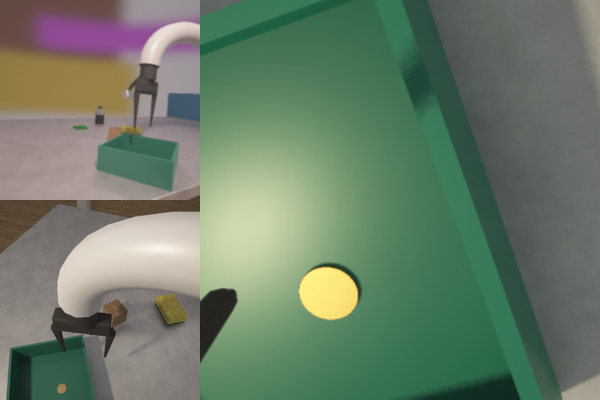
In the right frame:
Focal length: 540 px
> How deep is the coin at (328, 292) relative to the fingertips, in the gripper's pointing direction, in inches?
3.6 in
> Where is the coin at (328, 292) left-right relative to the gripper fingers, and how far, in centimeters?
5.2 cm left
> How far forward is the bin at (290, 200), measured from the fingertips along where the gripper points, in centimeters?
9.5 cm
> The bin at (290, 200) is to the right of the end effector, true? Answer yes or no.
no
